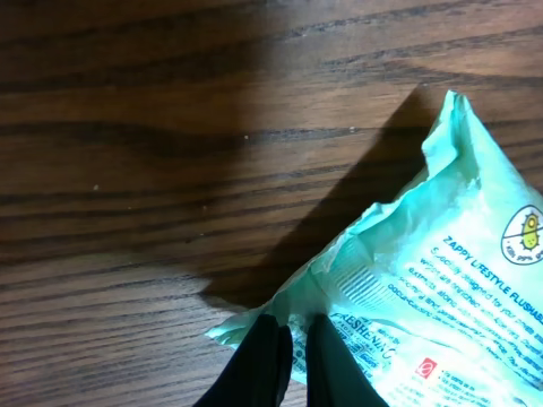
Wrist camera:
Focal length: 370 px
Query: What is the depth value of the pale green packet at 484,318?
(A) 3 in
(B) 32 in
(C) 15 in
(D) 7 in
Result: (A) 3 in
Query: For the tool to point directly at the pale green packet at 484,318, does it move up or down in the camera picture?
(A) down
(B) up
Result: (B) up
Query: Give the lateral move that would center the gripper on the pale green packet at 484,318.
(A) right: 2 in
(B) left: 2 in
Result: (A) right: 2 in
